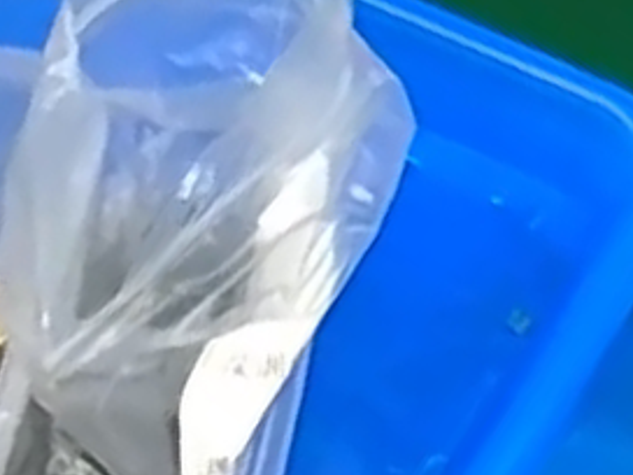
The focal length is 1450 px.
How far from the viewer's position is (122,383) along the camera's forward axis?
0.27 metres

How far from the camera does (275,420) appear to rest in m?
0.25

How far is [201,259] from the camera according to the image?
0.24 meters

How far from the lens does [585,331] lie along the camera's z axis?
1.009 feet

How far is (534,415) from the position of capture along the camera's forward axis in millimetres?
296

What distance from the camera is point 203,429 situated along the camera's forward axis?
250mm

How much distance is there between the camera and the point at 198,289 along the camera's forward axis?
0.24m

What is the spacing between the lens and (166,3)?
11.24 inches
